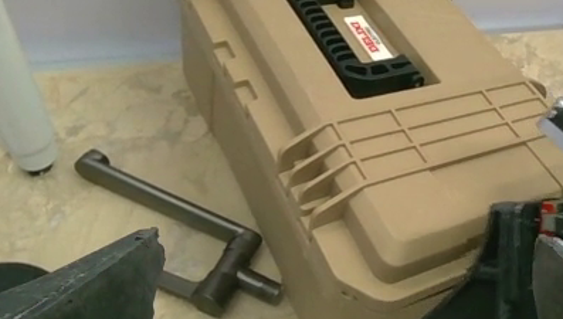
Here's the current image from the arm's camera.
Are the camera and the point at (431,112) separated by more than 90 cm?
No

Say whether the point at (332,24) sits closer to the lens than the point at (480,200) does.
No

Which is nearer to us in this shot, the point at (539,68) or the point at (264,295)?
The point at (264,295)

What's the camera depth reading for the point at (307,185)?
About 39.5 cm

Say the depth of the point at (495,156).
About 41.4 cm

how far between the point at (495,156) and the point at (264,295)
About 24.8 cm

